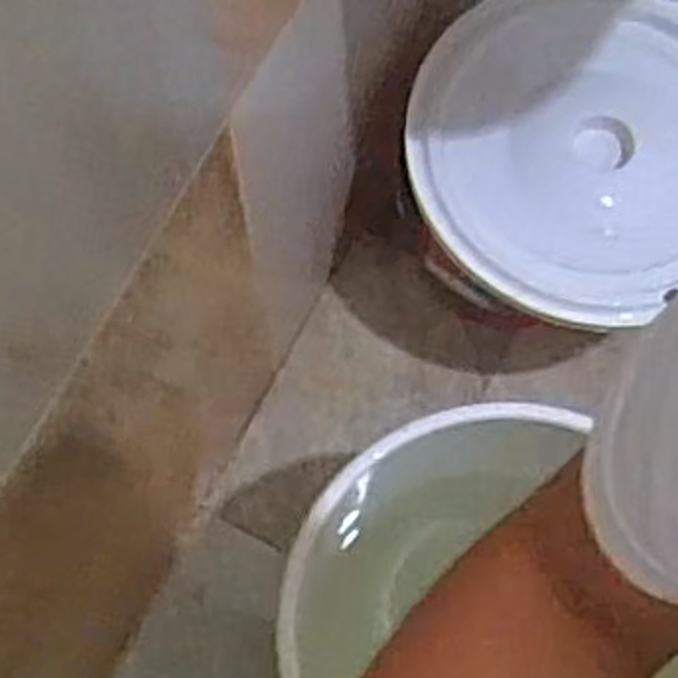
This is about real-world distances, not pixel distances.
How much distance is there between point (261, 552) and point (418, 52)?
1.911 ft

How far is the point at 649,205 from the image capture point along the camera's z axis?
1202 mm

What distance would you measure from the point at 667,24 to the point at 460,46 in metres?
0.209

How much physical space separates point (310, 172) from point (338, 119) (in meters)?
0.077

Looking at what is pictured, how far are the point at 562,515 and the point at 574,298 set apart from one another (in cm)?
73.5

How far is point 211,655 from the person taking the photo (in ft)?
4.363

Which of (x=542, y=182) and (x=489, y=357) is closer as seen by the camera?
(x=542, y=182)

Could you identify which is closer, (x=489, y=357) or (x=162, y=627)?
(x=162, y=627)

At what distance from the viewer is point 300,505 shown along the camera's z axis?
1.361m

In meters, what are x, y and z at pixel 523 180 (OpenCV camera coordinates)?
(0.185, -0.159, 1.194)

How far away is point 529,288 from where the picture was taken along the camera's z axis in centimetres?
115.3

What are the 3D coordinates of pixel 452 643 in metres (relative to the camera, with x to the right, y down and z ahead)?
(0.041, 0.110, 0.430)

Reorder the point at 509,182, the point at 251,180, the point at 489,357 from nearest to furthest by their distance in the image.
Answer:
1. the point at 509,182
2. the point at 251,180
3. the point at 489,357

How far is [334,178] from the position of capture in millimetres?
1391

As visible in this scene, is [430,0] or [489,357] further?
[489,357]

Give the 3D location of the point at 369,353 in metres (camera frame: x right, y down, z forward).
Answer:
(0.036, 0.018, 1.419)

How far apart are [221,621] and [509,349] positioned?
49.2cm

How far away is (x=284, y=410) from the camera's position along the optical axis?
1387 mm

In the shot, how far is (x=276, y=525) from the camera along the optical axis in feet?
4.453

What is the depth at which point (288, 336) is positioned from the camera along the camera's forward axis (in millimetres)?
1405

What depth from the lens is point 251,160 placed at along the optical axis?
1.331 m

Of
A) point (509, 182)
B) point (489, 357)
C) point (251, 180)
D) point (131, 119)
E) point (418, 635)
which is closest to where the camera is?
point (418, 635)

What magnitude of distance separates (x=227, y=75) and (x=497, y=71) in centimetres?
52.4
